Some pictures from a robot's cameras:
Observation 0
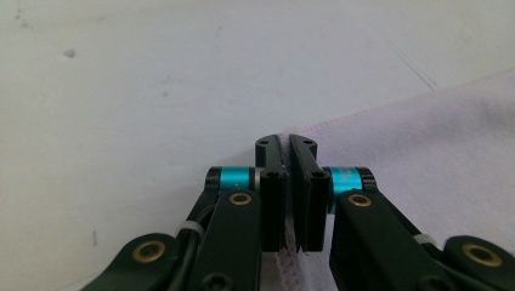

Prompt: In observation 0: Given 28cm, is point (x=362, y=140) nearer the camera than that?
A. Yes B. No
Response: A. Yes

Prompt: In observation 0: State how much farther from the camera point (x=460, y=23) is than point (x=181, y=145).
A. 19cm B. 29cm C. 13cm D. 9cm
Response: D. 9cm

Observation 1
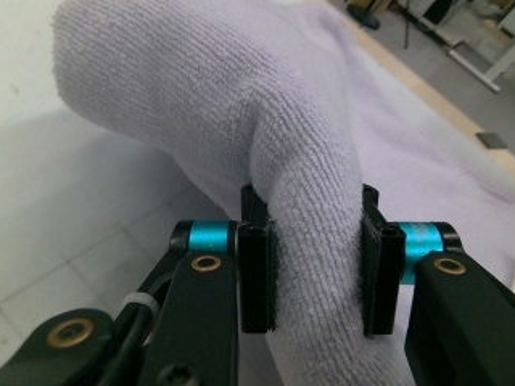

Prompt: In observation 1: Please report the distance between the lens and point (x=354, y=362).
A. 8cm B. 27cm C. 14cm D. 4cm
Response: A. 8cm

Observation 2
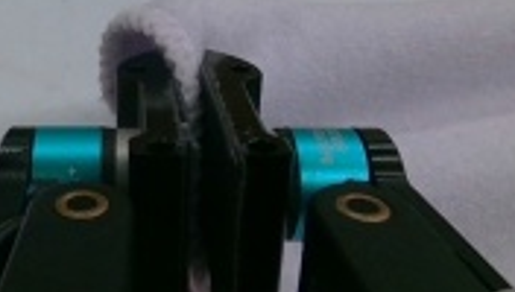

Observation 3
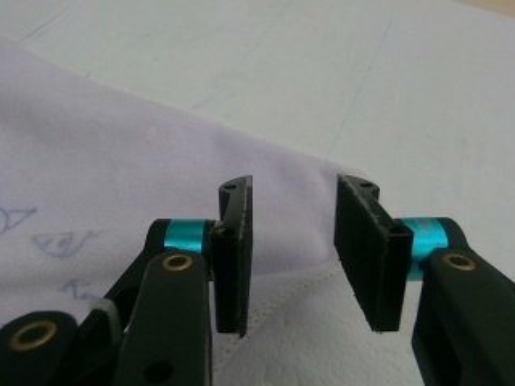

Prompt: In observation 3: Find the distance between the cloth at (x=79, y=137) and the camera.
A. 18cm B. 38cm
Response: A. 18cm

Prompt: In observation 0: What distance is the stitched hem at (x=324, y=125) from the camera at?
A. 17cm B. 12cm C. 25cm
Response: B. 12cm

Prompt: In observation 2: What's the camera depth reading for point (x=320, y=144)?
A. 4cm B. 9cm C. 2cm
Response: B. 9cm

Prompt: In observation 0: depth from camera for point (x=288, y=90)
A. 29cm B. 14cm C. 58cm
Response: B. 14cm

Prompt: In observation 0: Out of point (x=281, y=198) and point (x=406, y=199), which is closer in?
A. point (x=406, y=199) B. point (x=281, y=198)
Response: B. point (x=281, y=198)

